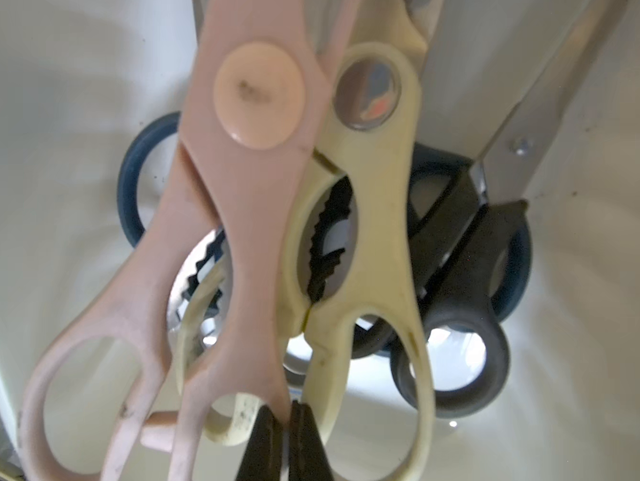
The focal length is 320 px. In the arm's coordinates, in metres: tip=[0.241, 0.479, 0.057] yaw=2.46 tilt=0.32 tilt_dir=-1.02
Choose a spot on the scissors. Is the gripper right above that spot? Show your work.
Scissors: pixel (240, 154)
Spot straight below the gripper: (310, 325)
Gap right in the image ≈ -0.007 m
Gap up in the image ≈ 0.073 m
Image right, in the arm's axes = (cos(yaw), sin(yaw)) = (cos(2.46), sin(2.46)) = (-0.777, 0.630)
Image up, in the arm's axes = (-sin(yaw), cos(yaw)) = (-0.630, -0.777)
Move = gap right × image right + gap up × image up = -0.007 × (-0.777, 0.630) + 0.073 × (-0.630, -0.777) = (-0.041, -0.061) m
New position = tip + move = (0.241, 0.479) + (-0.041, -0.061) = (0.200, 0.418) m
Distance to move = √((-0.041)² + (-0.061)²) = 0.073 m
Lined up (within 0.02 m)? 0.073 ≥ 0.02, so no
